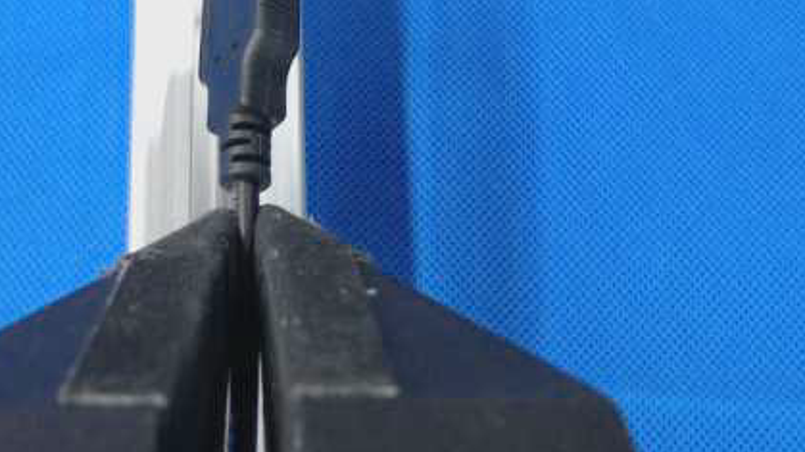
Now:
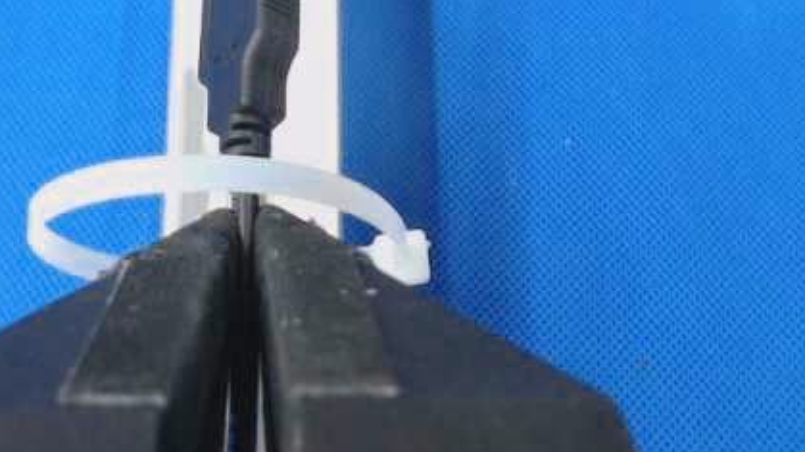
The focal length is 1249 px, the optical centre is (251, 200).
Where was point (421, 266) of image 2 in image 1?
out of view
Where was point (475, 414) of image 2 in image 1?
on the gripper
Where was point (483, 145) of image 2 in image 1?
out of view
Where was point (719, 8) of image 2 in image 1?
out of view
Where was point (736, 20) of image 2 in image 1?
out of view
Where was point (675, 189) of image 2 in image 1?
out of view
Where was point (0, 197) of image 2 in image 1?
out of view
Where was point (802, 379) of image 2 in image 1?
out of view
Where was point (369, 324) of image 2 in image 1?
on the gripper
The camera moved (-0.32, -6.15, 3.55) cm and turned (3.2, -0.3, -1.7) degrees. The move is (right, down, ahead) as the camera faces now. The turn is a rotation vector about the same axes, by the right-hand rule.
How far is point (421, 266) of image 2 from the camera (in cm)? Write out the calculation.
Match in image 1: out of view, so can't triangulate
Depth ≈ 19.0 cm
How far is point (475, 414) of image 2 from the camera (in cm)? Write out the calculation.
Match in image 1: it moves with the camera, so can't triangulate
Depth ≈ 7.9 cm
